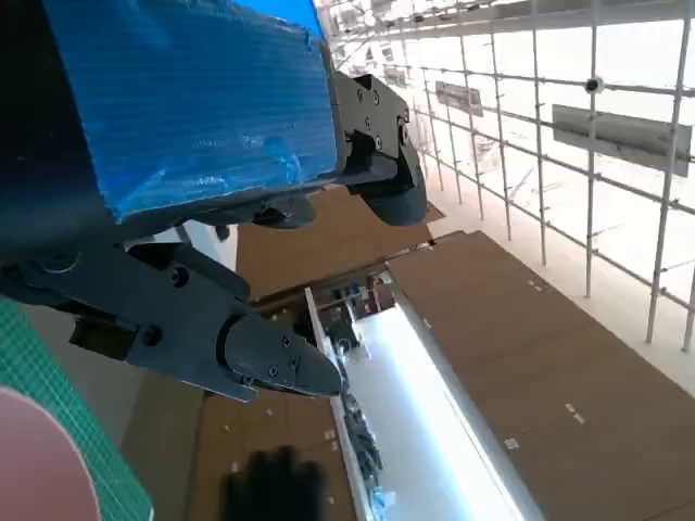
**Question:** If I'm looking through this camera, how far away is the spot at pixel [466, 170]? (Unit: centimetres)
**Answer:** Approximately 465.0 cm.

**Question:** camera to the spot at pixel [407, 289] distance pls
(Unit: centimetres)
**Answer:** 331.5 cm, roughly.

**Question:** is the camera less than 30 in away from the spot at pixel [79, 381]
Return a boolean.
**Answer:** False

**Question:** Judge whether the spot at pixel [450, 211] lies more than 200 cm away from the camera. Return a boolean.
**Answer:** True

